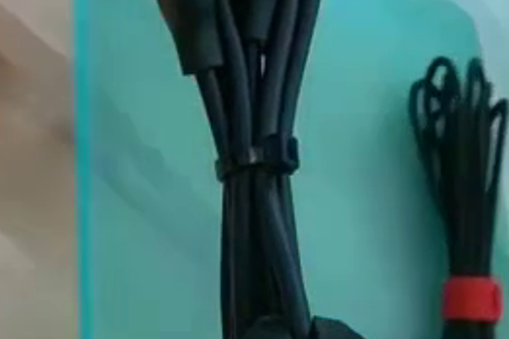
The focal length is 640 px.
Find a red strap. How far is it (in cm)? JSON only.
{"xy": [472, 293], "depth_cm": 22.5}
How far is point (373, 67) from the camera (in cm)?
25.9
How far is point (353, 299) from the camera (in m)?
0.23
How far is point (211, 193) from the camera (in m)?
0.23
